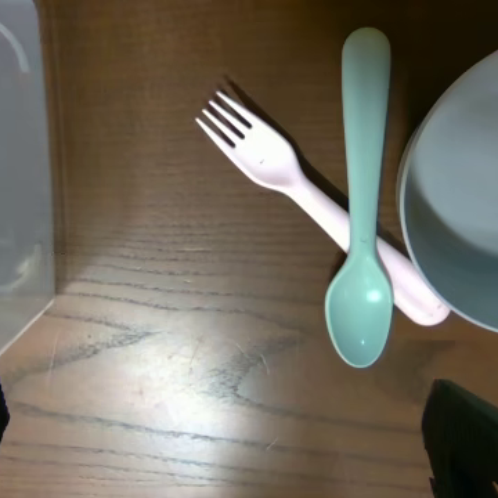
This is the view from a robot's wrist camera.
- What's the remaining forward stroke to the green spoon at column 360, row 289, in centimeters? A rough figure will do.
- 13 cm
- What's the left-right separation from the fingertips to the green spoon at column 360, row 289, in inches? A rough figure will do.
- right by 3 in
